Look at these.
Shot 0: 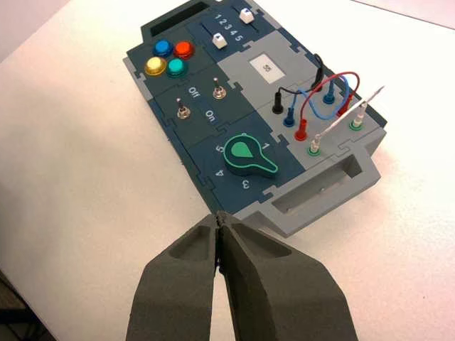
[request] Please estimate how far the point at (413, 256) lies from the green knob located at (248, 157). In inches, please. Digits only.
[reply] 8.9
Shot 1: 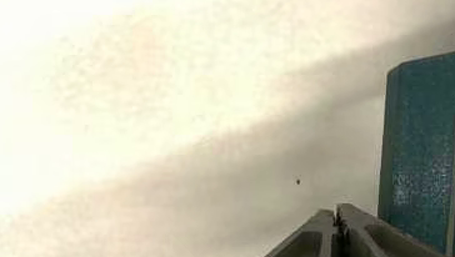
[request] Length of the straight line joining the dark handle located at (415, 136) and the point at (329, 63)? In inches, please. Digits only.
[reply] 3.7
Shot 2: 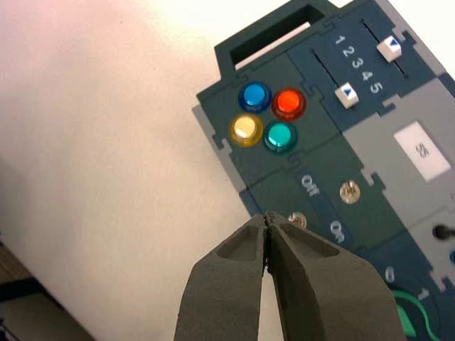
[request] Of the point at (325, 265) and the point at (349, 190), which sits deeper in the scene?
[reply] point at (349, 190)
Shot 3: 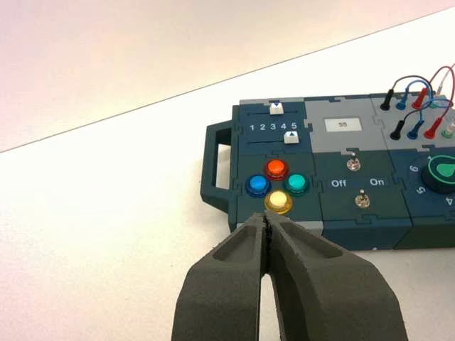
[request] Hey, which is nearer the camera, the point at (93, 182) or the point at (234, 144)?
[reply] point at (234, 144)
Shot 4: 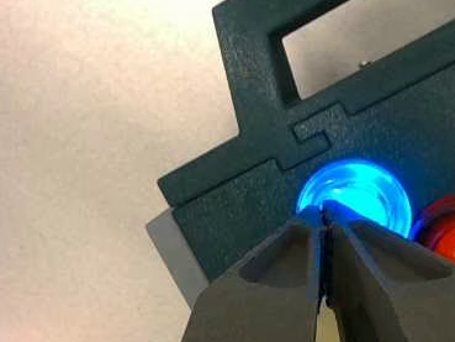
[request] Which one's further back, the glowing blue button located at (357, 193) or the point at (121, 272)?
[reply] point at (121, 272)
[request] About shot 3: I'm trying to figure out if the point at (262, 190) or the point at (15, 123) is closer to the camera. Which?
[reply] point at (262, 190)
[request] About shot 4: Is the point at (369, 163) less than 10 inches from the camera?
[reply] yes
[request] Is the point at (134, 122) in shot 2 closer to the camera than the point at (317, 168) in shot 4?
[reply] no
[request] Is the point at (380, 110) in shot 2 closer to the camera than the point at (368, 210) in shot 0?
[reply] yes
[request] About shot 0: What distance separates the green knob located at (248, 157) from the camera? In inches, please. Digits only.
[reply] 13.2
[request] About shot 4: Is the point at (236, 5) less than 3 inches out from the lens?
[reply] no
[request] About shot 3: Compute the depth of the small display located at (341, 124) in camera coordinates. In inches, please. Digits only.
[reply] 16.9
